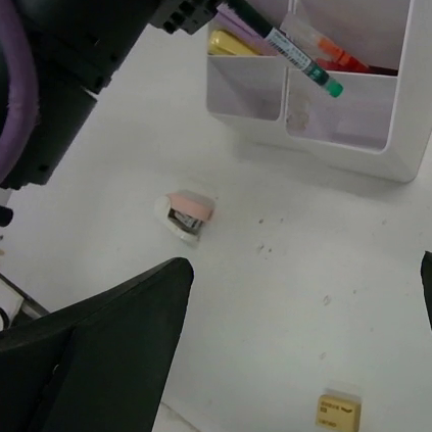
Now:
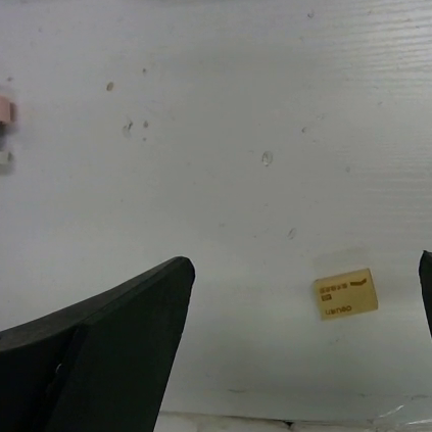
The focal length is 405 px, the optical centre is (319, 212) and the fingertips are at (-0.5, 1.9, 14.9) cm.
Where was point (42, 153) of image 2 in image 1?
[213, 244]
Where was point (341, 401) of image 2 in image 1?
out of view
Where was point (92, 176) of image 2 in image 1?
[231, 267]
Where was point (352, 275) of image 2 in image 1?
[346, 403]
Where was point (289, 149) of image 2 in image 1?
[341, 300]
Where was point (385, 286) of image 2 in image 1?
[366, 423]
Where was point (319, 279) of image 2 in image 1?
[325, 395]
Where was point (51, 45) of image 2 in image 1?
[243, 187]
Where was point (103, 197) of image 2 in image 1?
[231, 282]
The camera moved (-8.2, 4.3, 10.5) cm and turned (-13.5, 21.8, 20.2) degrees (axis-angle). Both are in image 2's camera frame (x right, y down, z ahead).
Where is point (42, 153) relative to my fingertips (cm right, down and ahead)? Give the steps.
Match in image 1: (213, 244)
Lens distortion: small
Without the rotation = (213, 244) rotated by (13.5, -21.8, -20.2) degrees = (28, 218)
Shift in y = 218 - 153 = 65 px
Pixels from centre = 218 - 212 = 6 px
Depth = (focal length · move down - pixels from centre · move ahead) / shift = (405 · 4.3 - 6 · 10.5) / 65 = (1741.5 - 63) / 65 = 1678.5 / 65 = 25.8 cm
Right of the camera ≈ -17.9 cm
Down from the camera ≈ -3.8 cm
From the fingertips = (right, down, depth) - fingertips = (-17.9, -3.8, 25.8) - (-0.5, 1.9, 14.9) = (-17.4, -5.7, 10.9) cm
Would the fingertips close on that exact spot? no
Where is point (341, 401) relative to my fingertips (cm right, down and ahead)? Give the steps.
Match in image 1: out of view, so can't triangulate
Depth ≈ 24.0 cm
Right of the camera = (x - centre x) · depth / focal length = (341 - 319) · 24.0 / 405 = 1.3 cm
Down from the camera = (y - centre y) · depth / focal length = (401 - 212) · 24.0 / 405 = 11.2 cm
From the fingertips = (right, down, depth) - fingertips = (1.3, 11.2, 24.0) - (-0.5, 1.9, 14.9) = (1.8, 9.3, 9.1) cm
Would the fingertips close on that exact spot? no
